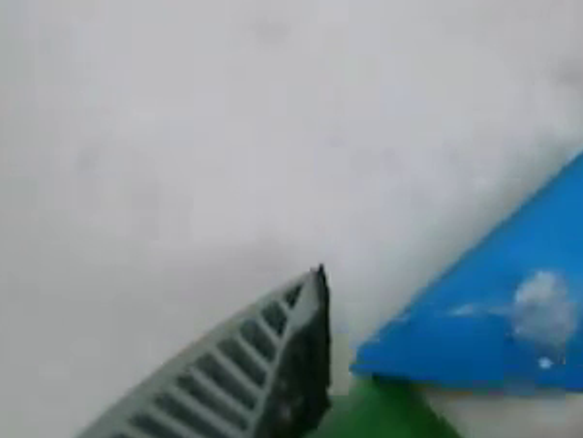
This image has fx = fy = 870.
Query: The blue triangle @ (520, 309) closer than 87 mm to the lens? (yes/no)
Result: no
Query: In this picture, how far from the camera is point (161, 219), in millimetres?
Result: 133 mm
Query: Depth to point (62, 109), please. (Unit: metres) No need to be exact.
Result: 0.13 m
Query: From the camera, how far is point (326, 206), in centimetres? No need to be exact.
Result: 13 cm
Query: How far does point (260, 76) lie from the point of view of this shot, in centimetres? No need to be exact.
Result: 12 cm
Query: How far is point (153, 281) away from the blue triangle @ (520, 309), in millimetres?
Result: 56 mm
